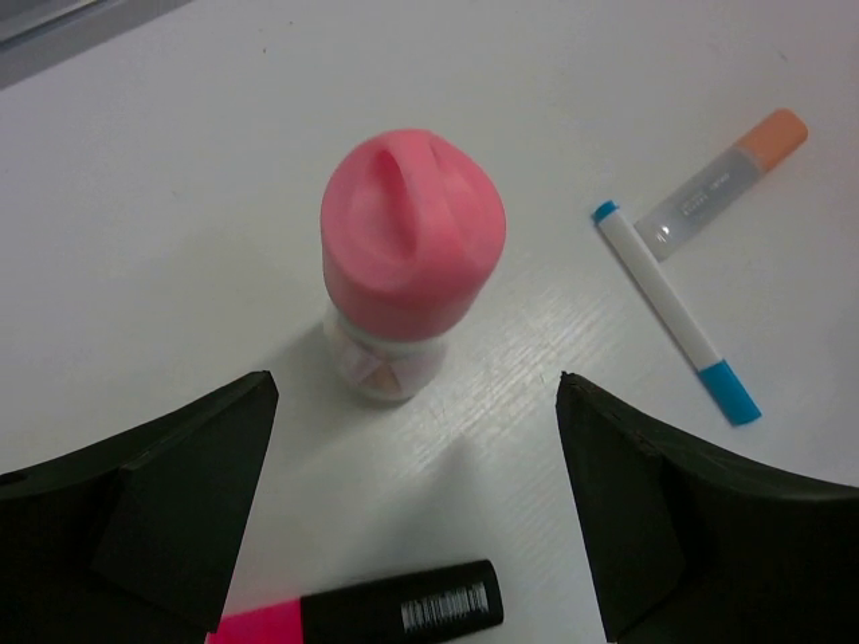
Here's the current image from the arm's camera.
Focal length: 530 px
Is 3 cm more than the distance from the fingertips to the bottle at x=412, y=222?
nope
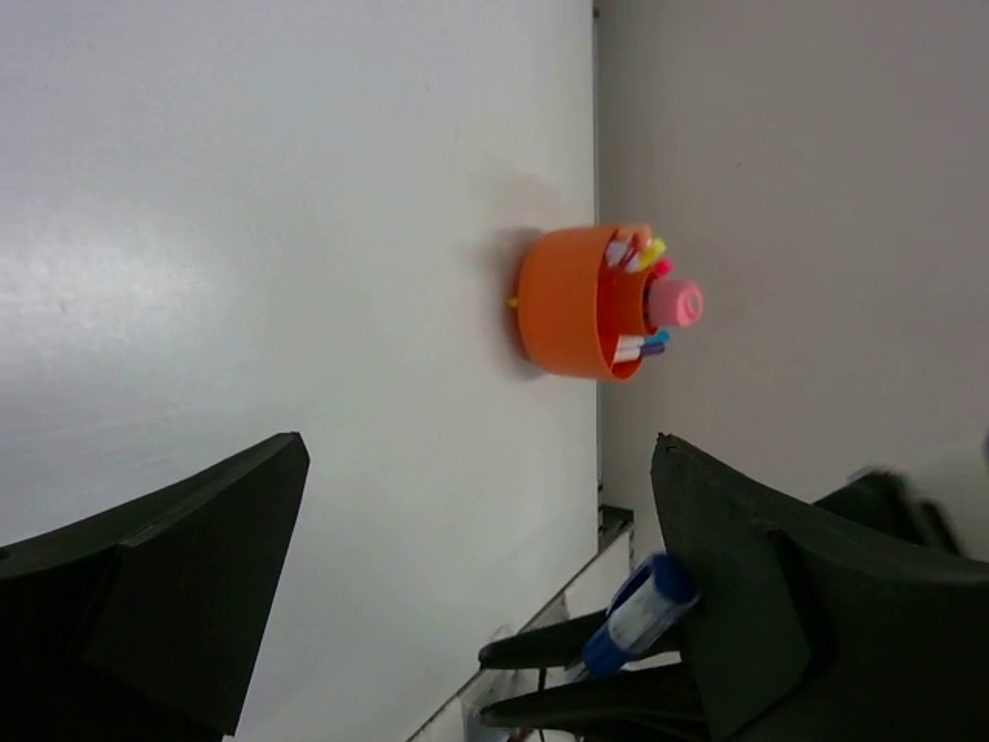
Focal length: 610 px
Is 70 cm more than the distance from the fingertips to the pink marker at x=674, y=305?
yep
